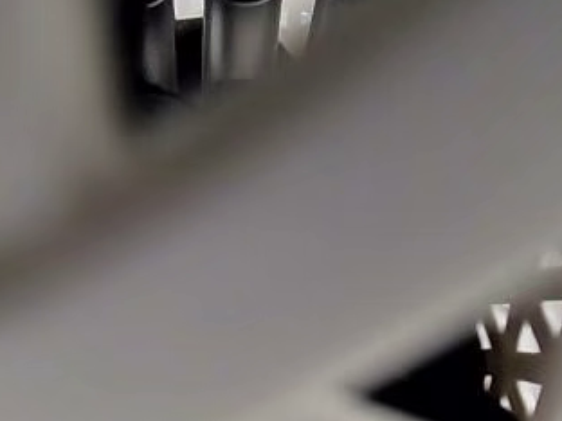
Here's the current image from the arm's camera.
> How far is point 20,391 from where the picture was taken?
5.8 centimetres
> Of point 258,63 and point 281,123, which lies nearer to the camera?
Point 281,123
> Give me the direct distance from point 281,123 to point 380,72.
0.7 centimetres
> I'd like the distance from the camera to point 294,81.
4.3 centimetres
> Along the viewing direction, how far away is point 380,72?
4.3 centimetres
